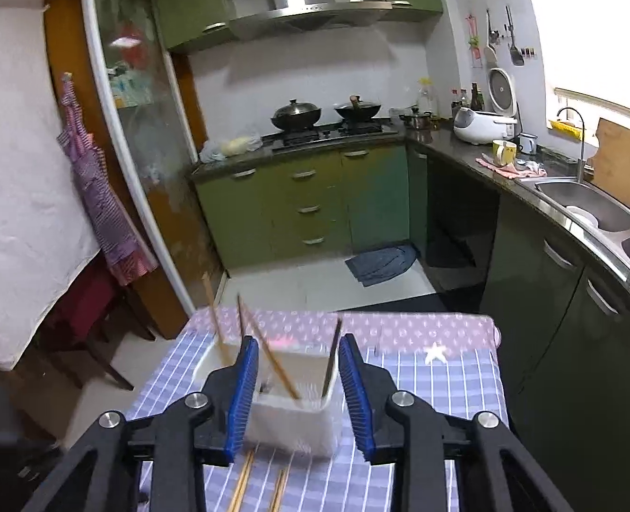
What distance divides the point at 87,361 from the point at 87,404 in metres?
0.385

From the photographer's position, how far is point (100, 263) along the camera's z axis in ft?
3.932

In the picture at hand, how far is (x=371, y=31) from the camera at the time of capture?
1631mm

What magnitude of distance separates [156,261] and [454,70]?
2.093 m

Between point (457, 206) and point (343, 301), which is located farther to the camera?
point (343, 301)

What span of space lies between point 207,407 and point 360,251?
192.5cm

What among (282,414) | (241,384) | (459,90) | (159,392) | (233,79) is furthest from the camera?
(233,79)

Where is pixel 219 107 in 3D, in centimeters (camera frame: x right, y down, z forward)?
(-67.4, -109.9, 185.9)

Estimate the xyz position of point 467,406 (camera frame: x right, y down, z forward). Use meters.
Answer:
(0.219, 0.205, 0.329)

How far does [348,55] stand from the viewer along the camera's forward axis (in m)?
1.730

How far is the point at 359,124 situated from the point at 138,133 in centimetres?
128.8

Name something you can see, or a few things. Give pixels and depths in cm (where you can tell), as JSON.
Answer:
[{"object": "sink", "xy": [600, 208]}, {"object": "dark chopstick", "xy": [333, 356]}, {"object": "holder", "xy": [288, 417], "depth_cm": 24.0}, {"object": "chair", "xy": [80, 322], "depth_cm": 101.0}]

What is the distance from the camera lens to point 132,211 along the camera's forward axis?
1100 mm

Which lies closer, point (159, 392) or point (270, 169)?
point (159, 392)

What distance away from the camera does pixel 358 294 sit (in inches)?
66.26

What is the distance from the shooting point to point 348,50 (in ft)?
5.618

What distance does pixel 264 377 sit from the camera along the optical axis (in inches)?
11.73

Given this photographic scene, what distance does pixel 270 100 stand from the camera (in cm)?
187.2
